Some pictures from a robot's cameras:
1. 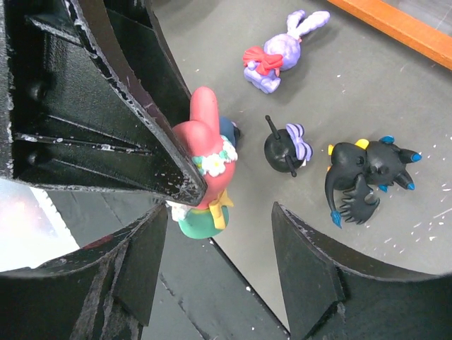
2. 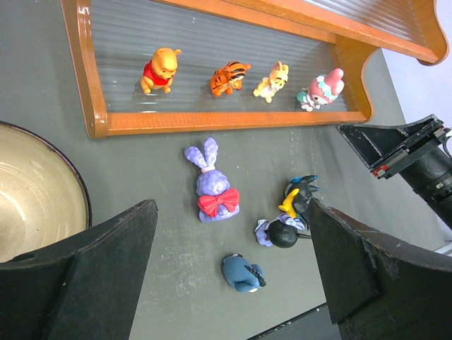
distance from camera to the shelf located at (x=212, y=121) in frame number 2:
31.5 centimeters
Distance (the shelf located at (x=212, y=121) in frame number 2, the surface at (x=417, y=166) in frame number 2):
26.6 centimeters
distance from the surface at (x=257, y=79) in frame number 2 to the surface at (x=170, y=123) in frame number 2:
18.8 centimeters
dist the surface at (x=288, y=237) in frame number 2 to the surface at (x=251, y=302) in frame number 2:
8.4 centimeters
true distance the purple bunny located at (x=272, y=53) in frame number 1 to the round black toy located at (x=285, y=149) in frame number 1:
9.5 centimeters
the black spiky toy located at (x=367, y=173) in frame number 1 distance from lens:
21.5 centimeters
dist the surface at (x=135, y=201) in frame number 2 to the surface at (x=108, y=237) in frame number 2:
18.0 centimeters
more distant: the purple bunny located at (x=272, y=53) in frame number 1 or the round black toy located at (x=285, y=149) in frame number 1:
the purple bunny
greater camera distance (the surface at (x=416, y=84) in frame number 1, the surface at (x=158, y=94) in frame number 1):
the surface at (x=416, y=84) in frame number 1
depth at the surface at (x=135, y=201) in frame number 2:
26.7 centimeters
